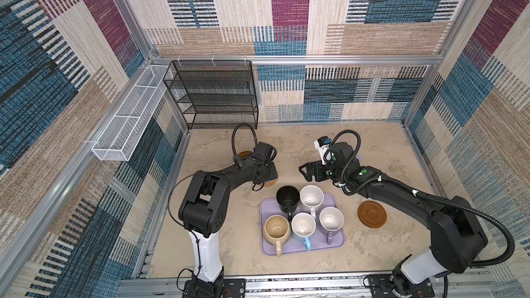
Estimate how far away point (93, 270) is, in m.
0.675
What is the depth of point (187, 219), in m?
0.525
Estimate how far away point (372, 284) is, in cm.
75.3
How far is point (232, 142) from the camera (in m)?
0.846
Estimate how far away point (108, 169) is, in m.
0.733
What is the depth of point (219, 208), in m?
0.521
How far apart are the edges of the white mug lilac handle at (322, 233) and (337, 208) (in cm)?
10.6
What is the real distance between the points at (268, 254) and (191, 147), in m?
0.639
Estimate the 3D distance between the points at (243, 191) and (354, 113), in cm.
70.3
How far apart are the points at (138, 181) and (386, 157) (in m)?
1.059
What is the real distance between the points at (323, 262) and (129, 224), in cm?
70.3
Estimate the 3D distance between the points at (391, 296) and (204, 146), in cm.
97.4
